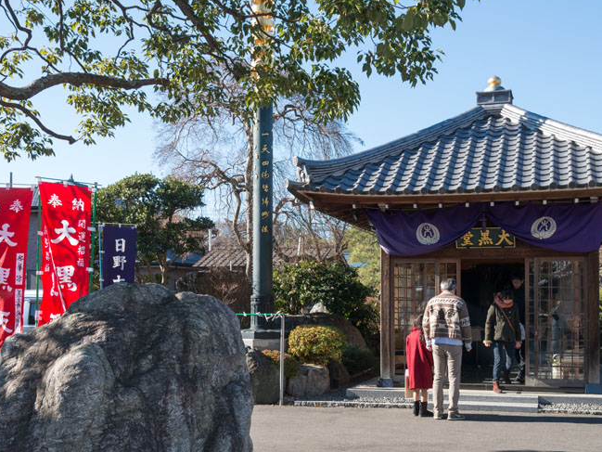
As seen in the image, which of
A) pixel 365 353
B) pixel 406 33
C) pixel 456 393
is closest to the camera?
pixel 406 33

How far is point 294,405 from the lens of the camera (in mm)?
10699

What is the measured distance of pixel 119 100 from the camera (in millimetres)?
10006

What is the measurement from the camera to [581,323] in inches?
424

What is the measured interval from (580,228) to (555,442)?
13.4 ft

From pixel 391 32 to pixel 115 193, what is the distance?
14.4 meters

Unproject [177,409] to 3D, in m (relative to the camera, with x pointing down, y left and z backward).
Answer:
(1.34, 0.90, -4.55)

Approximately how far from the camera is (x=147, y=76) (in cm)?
1043

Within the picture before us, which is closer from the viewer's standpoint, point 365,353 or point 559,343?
point 559,343

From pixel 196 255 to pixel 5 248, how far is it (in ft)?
77.3

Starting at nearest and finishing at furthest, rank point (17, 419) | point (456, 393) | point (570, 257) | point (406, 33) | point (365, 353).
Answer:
point (17, 419) < point (406, 33) < point (456, 393) < point (570, 257) < point (365, 353)

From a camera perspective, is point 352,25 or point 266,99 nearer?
point 352,25

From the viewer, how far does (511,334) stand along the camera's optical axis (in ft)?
35.5

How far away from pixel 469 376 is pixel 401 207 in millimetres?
4410

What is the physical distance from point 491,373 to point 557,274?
12.8ft

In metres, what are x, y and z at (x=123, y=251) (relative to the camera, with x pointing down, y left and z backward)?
(0.52, 3.67, -12.98)

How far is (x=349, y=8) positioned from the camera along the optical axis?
23.9 feet

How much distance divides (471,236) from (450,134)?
2.57m

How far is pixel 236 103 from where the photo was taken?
998cm

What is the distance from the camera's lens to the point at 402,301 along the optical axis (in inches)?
459

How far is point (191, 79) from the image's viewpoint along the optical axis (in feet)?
30.8

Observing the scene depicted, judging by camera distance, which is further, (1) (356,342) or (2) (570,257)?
(1) (356,342)

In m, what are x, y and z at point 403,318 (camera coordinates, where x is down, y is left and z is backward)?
(1.73, -1.90, -11.63)
